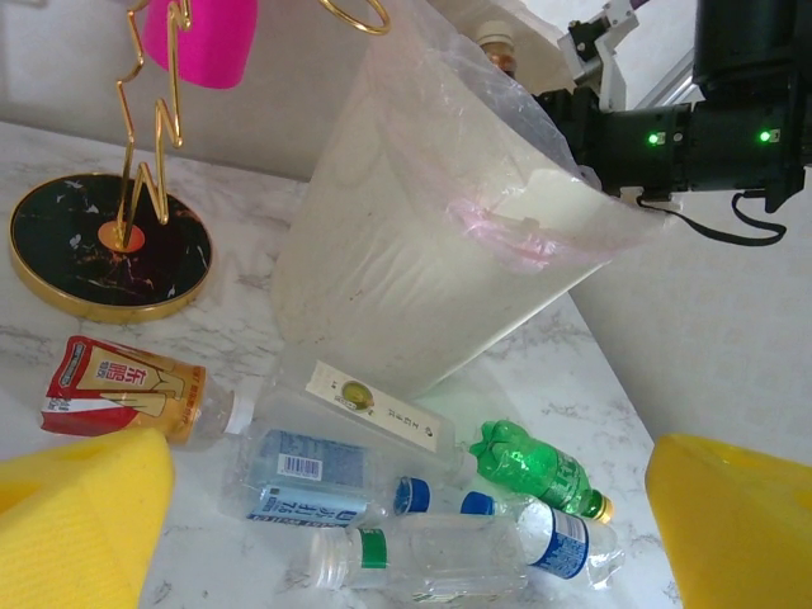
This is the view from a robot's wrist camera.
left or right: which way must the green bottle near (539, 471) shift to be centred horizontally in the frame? left
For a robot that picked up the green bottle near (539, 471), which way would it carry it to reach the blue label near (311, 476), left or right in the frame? left
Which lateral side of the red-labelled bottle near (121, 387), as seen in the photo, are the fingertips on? right
